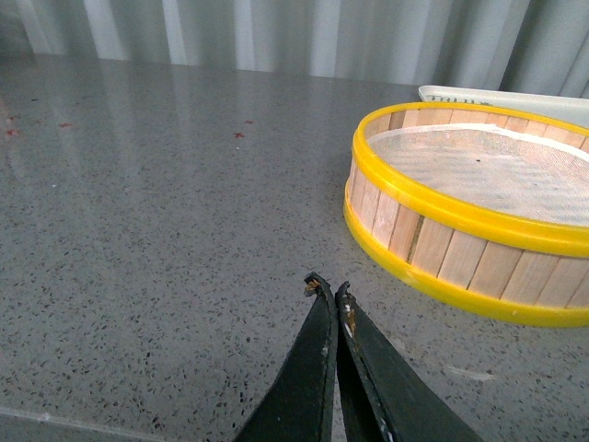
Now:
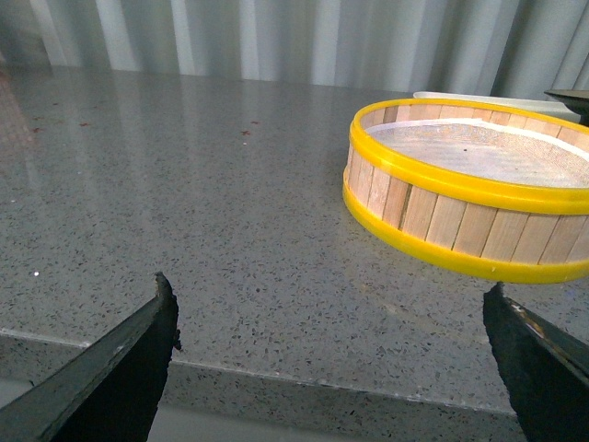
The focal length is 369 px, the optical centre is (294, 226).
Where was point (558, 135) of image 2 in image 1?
[581, 146]
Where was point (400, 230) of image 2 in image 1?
[409, 263]
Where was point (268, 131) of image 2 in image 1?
[263, 132]
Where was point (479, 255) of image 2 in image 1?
[498, 297]
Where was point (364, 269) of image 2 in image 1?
[369, 310]
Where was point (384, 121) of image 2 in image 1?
[389, 127]
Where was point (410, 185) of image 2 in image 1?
[422, 216]
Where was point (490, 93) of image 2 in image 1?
[501, 84]
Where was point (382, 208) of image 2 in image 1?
[388, 237]
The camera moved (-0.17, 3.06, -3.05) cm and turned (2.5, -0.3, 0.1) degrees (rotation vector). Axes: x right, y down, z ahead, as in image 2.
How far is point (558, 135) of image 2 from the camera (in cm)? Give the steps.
Match in image 1: (581, 146)
Lens distortion: small
With the camera's turn undone = (581, 146) rotated by (-2.5, 0.3, -0.1) degrees = (582, 162)
Parallax in y = 162 - 135 = 27 px
Pixels from centre = 162 - 226 = -64 px
Depth = (focal length × move down - pixels from centre × move ahead) / parallax = (369 × 3.06 - (-64) × (-3.05)) / 27 = (1129.14 - 195.2) / 27 = 933.94 / 27 = 34.6 cm
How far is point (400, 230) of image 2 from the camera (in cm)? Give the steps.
Match in image 1: (409, 263)
Lens distortion: small
With the camera's turn undone = (409, 263) rotated by (-2.5, 0.3, -0.1) degrees = (412, 279)
Parallax in y = 279 - 230 = 49 px
Pixels from centre = 279 - 226 = 53 px
Depth = (focal length × move down - pixels from centre × move ahead) / parallax = (369 × 3.06 - 53 × (-3.05)) / 49 = (1129.14 - (-161.65)) / 49 = 1290.79 / 49 = 26.3 cm
